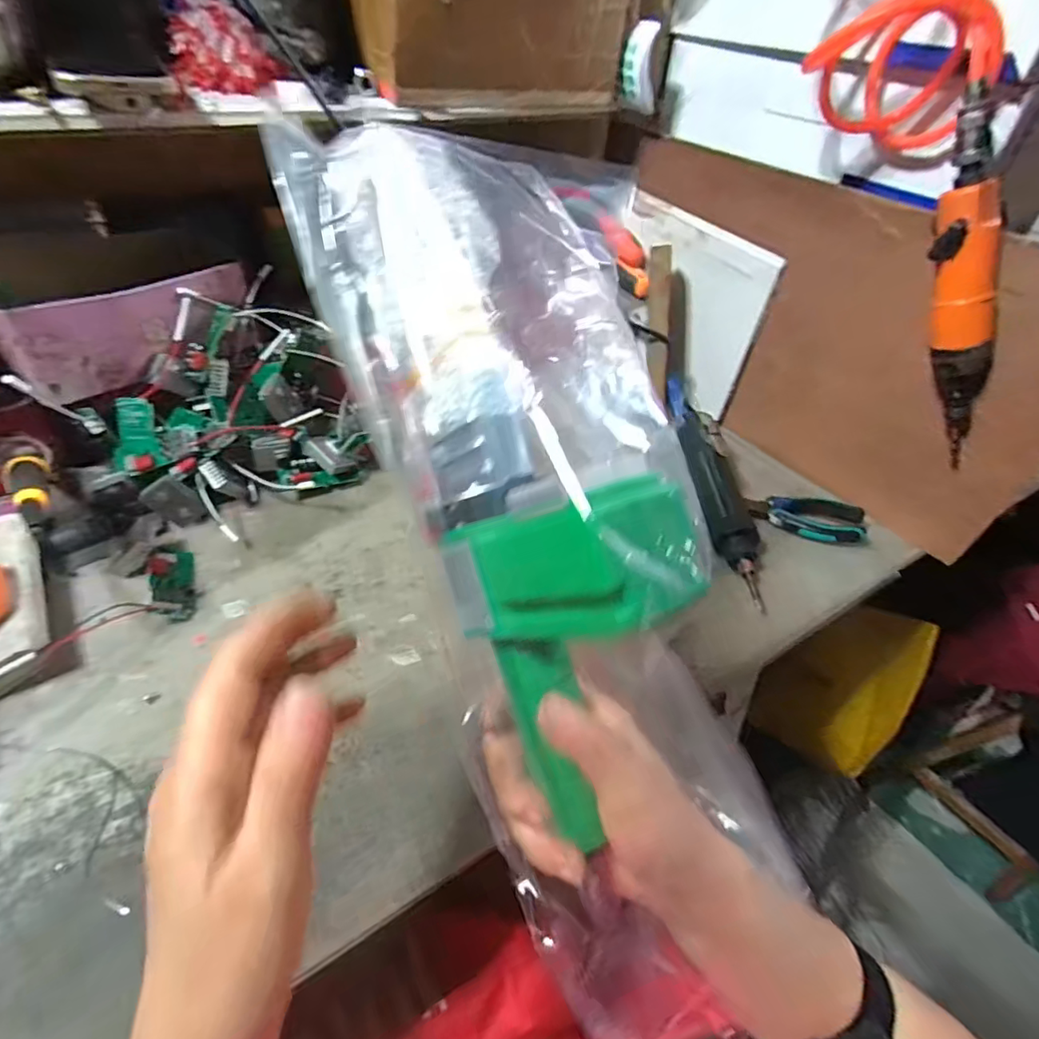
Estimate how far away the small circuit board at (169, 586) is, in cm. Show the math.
Edges: (172, 551), (172, 622)
True size across the line of sight ~ 5.9 cm
Size in pixels = 622 - 551 = 71 px
Focal length ~ 550 px
Distance from the camera = focal length * true size / size in pixels = 550 * 5.9 / 71 = 45.7 cm
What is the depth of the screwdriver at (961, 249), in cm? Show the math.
Edges: (978, 80), (952, 467)
True size across the line of sight ~ 29.7 cm
Size in pixels = sqrt((978 - 952)**2 + (467 - 80)**2) = 388 px
Distance from the camera = focal length * true size / size in pixels = 550 * 29.7 / 388 = 42.1 cm
